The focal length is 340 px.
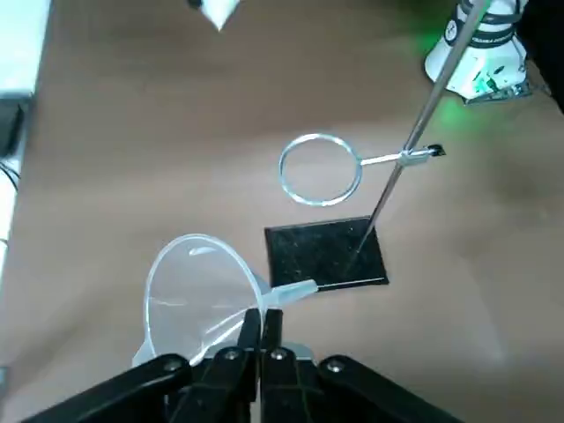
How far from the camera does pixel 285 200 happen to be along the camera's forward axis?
680mm

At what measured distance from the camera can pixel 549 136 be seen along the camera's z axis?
0.73 meters

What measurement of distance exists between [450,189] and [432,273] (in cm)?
18.5

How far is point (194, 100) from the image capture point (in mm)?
790

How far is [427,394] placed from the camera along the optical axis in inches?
21.12

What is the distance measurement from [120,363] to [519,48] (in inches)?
39.32

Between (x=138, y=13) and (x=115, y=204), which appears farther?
(x=138, y=13)

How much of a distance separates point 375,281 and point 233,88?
53.9cm

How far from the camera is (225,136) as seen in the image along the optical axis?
29.38 inches

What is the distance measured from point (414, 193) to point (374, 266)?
18.0 cm

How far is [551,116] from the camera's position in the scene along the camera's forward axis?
2.450ft

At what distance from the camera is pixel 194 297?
223 mm

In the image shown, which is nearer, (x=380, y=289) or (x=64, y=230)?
(x=380, y=289)

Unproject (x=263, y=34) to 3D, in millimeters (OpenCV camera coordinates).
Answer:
(-50, -466, 871)

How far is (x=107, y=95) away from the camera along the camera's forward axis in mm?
804

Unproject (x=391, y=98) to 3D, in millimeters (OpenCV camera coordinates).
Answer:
(247, -270, 778)

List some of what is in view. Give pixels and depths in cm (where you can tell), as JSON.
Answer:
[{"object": "black base plate", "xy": [325, 254], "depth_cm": 62.1}, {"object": "ring", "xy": [320, 168]}, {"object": "funnel", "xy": [197, 286], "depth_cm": 22.1}]

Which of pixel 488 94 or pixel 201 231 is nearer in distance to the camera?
pixel 201 231
